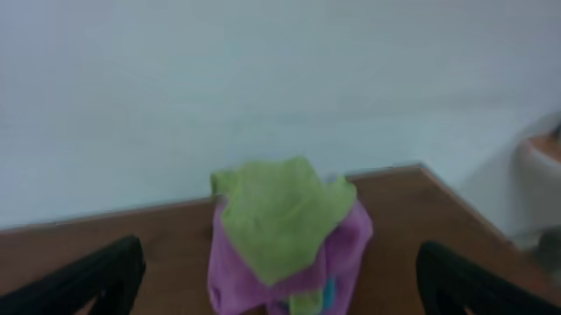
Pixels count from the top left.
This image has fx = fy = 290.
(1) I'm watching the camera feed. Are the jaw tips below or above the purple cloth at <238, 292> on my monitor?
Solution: above
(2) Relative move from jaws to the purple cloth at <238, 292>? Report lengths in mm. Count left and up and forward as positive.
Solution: 48, -218, 168
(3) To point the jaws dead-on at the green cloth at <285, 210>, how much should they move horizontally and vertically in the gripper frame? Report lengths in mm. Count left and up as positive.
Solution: -7, -125
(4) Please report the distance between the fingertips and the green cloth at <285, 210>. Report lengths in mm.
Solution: 241
